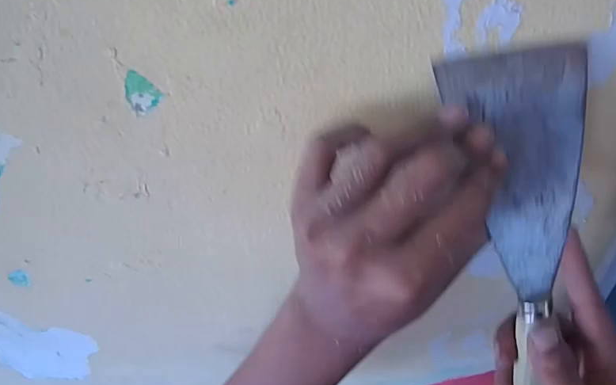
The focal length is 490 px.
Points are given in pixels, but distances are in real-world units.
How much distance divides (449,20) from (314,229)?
10.1cm

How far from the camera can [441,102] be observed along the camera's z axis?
0.664ft

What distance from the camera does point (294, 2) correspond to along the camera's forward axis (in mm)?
179

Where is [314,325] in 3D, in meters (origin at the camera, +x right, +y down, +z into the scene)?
(0.002, 0.066, 0.237)

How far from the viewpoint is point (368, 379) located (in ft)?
1.469

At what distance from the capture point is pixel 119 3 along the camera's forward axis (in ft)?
0.572

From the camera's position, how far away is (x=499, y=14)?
18.3 centimetres

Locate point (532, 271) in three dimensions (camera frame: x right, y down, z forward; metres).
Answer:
(0.106, 0.039, 0.214)

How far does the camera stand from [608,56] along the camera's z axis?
0.639 feet

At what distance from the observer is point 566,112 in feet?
0.640

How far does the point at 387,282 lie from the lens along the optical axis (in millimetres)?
177

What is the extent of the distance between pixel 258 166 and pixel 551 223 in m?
0.142

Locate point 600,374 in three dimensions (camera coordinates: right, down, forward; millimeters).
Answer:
(140, 94, 198)

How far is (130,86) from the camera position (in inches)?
7.96

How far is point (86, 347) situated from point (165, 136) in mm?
259

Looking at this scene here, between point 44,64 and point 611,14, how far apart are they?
258 mm
